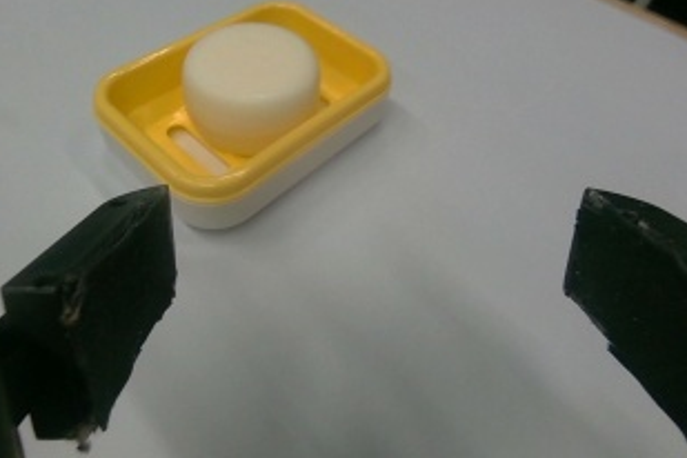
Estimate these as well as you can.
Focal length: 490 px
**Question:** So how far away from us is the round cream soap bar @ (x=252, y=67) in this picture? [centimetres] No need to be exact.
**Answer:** The round cream soap bar @ (x=252, y=67) appears at a camera distance of 22 cm.

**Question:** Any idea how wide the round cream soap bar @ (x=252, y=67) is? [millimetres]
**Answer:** In reality, the round cream soap bar @ (x=252, y=67) is 65 mm wide.

